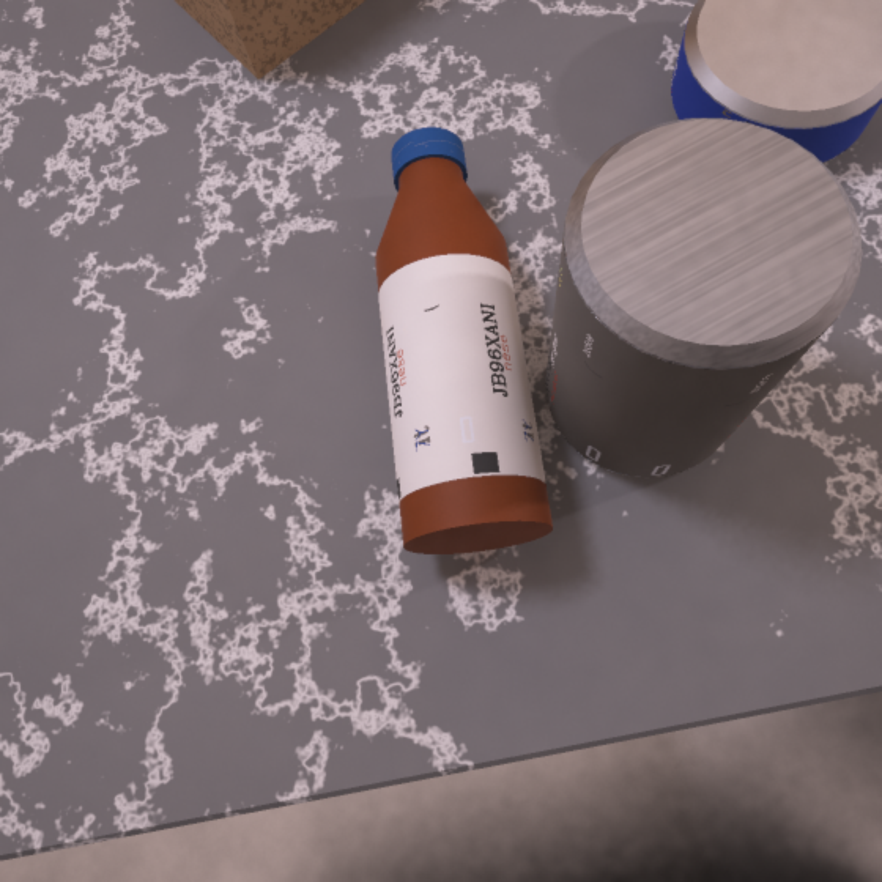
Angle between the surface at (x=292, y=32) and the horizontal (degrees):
90
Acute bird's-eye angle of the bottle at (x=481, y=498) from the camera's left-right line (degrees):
83
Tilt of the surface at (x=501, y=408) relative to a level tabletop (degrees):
32
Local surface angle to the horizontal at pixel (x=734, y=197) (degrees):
0
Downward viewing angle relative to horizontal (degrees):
71
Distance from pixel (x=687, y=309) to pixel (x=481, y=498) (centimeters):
9
